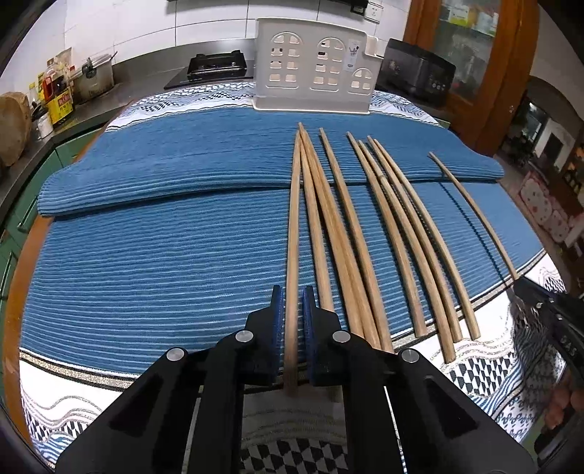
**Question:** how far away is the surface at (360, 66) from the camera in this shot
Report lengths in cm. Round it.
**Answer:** 25 centimetres

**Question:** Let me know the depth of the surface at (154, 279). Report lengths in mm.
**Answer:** 125 millimetres

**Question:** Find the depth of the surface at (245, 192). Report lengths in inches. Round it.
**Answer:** 7 inches

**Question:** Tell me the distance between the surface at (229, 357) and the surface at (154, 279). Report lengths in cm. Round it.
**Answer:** 9 centimetres

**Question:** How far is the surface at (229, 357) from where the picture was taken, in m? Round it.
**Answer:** 0.07 metres

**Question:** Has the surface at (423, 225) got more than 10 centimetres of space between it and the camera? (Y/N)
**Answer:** Y

